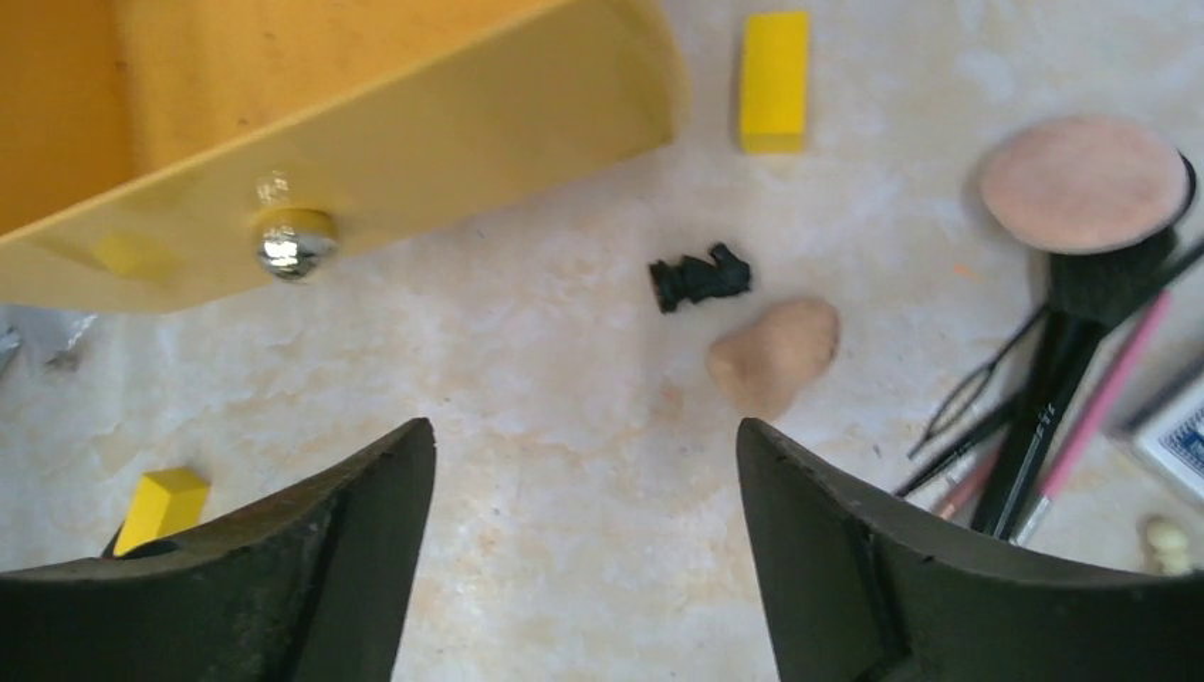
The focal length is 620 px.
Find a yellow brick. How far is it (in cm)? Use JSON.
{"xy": [775, 31], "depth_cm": 24.5}
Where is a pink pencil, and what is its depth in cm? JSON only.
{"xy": [1109, 390], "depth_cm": 22.6}
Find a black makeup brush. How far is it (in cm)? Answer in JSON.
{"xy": [1096, 283], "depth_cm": 21.4}
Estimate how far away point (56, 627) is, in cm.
4.7
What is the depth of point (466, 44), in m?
0.116
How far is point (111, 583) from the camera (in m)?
0.050
